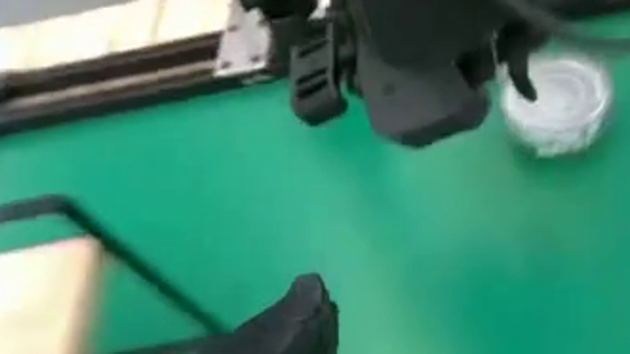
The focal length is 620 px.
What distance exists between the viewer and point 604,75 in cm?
45.2

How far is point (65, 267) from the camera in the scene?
1.125 feet

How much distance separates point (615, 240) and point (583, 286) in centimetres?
4.3

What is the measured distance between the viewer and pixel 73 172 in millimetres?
640

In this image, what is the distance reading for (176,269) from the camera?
0.523 meters

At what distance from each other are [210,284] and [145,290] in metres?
0.056

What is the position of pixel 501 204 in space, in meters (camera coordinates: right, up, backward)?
(0.141, -0.021, -0.452)

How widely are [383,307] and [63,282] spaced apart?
20.3 cm

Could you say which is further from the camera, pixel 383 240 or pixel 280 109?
pixel 280 109

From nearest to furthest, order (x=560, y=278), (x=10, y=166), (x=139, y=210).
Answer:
(x=560, y=278) → (x=139, y=210) → (x=10, y=166)

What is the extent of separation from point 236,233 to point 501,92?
0.251 meters

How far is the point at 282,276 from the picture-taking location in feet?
1.584

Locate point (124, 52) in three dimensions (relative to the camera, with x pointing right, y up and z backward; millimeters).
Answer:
(-194, 130, -704)

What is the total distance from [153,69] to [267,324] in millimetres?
627

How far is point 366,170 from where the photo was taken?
0.519 metres

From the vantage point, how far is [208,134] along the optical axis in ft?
1.998

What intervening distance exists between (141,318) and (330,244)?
15.5 centimetres

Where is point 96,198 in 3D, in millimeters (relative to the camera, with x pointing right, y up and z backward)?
(-193, -21, -606)

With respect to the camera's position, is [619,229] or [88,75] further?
[88,75]

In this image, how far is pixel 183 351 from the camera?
0.470 metres

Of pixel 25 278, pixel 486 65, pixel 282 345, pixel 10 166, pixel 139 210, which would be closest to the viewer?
pixel 282 345

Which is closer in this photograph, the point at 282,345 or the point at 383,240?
the point at 282,345

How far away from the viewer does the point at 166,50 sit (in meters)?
0.681
